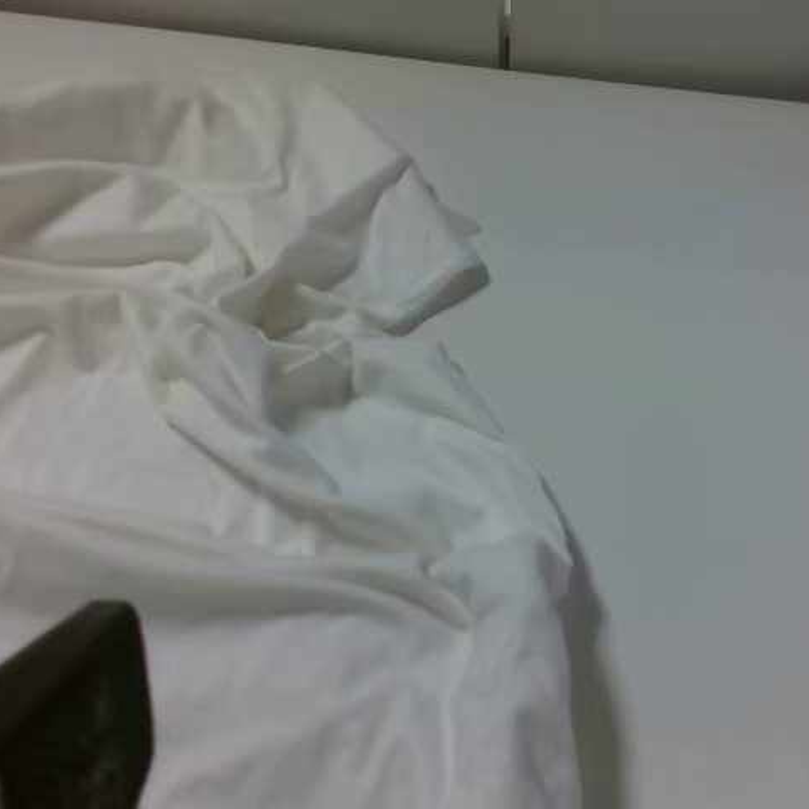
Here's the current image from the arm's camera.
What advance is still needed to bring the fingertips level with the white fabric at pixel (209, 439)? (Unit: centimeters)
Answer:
roughly 31.4 centimeters
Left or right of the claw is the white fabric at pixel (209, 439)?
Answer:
left
